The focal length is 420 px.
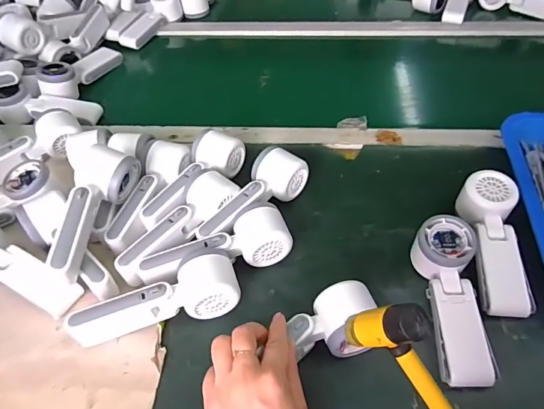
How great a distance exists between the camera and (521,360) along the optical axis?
399 mm

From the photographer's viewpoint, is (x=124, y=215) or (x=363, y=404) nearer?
(x=363, y=404)

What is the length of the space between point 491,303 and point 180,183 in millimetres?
377

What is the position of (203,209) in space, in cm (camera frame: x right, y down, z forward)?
(-8.1, 0.6, 50.7)

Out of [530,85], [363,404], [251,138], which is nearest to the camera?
[363,404]

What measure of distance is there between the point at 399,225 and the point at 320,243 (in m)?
0.101

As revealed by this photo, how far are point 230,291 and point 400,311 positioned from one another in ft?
0.707

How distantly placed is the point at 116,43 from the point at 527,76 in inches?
49.31

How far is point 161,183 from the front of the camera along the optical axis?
54.8 centimetres

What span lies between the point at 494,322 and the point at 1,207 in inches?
23.43

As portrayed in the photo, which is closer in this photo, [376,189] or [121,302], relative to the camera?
[121,302]

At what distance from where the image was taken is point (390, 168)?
586 millimetres

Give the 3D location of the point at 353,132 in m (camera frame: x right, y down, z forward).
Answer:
(0.124, -0.108, 0.639)

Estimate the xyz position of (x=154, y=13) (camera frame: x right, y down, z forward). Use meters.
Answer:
(-0.246, -0.400, 0.902)

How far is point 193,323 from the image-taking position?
44.4 centimetres

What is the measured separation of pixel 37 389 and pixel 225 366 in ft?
0.689

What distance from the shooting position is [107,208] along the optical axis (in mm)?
507

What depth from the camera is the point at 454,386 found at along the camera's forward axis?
37.8 cm

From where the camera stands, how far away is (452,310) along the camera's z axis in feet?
1.343

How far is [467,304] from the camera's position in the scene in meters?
0.411

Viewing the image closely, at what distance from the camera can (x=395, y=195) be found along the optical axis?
55.9 cm

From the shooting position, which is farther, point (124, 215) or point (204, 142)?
point (204, 142)

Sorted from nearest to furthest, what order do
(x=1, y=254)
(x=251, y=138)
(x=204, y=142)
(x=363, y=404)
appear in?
1. (x=363, y=404)
2. (x=1, y=254)
3. (x=204, y=142)
4. (x=251, y=138)
